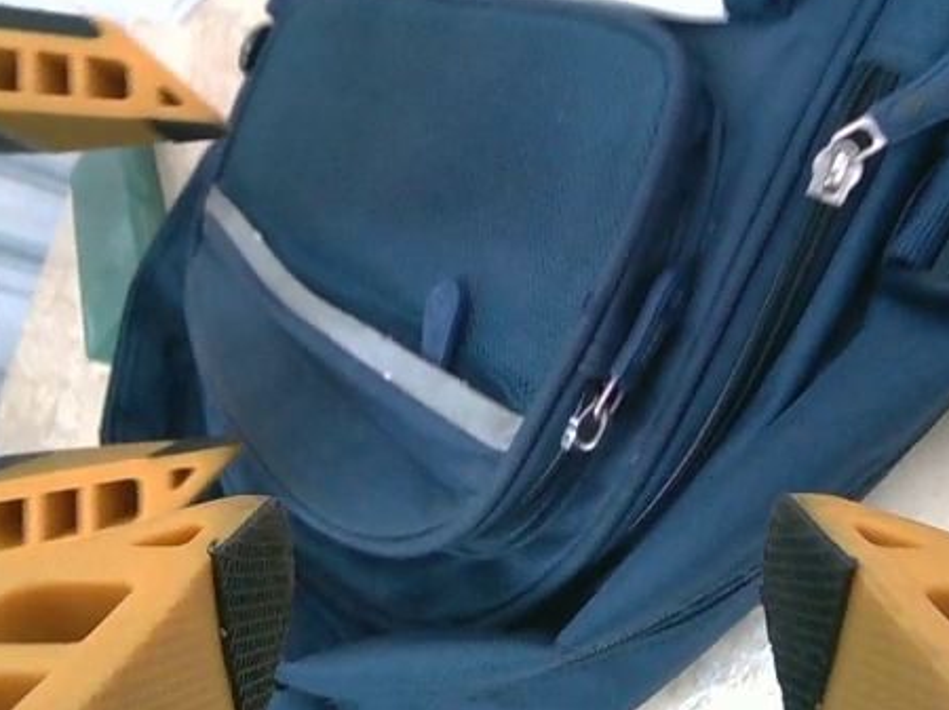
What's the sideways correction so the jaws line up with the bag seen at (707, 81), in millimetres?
Right 43 millimetres.
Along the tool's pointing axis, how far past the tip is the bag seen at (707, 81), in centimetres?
12.9 centimetres.
